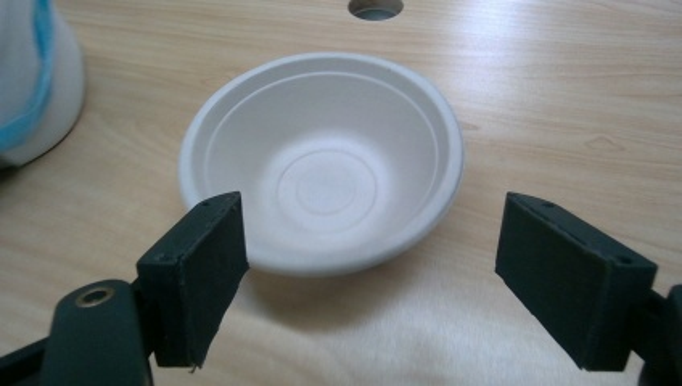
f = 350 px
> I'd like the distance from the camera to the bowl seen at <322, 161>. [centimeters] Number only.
20.9
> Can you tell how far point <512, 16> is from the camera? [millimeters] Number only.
288
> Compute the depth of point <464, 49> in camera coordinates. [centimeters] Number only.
26.7
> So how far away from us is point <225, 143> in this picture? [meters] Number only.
0.188
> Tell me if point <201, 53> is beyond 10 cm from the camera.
Yes
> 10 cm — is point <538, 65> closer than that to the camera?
No
